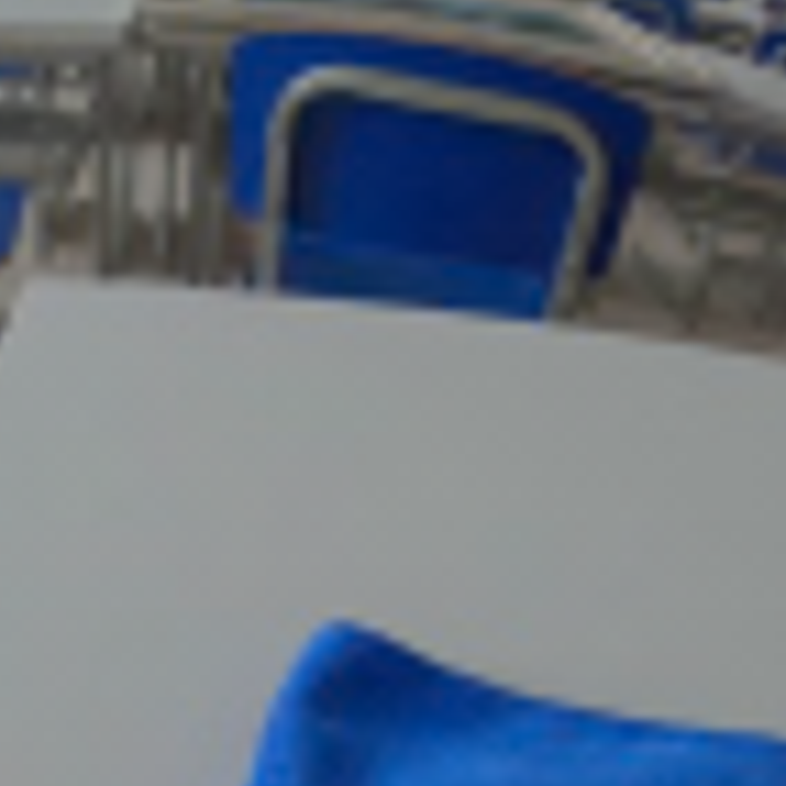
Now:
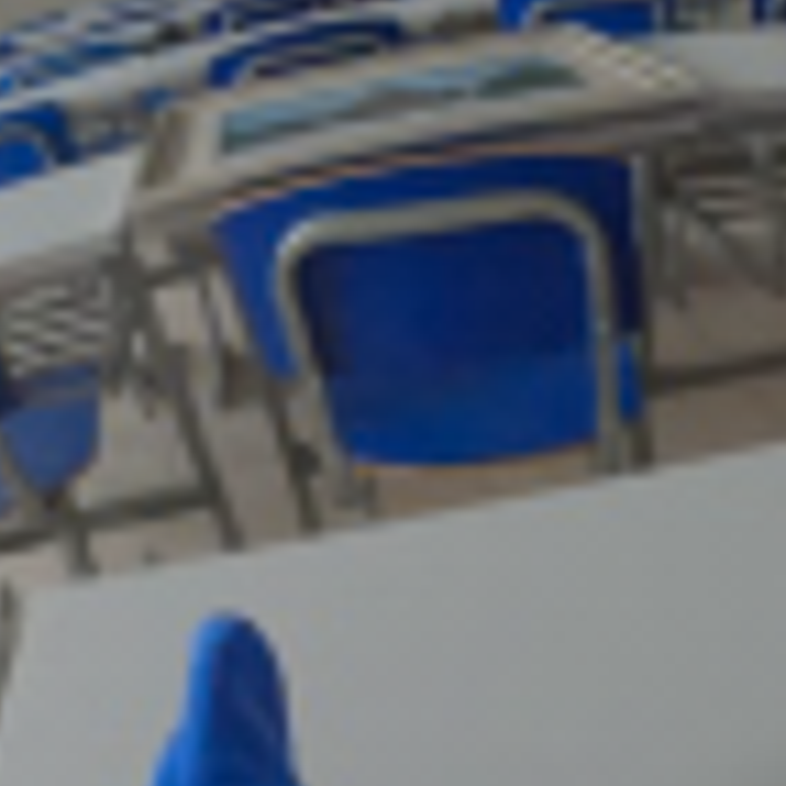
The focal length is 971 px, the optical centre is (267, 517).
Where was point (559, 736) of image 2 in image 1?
[611, 525]
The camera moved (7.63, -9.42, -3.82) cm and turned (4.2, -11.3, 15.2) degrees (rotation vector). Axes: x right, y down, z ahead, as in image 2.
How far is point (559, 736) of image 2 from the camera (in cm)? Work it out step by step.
In image 1: (611, 525)
Lens distortion: too large to triangulate
Depth by eye ≈ 33.7 cm
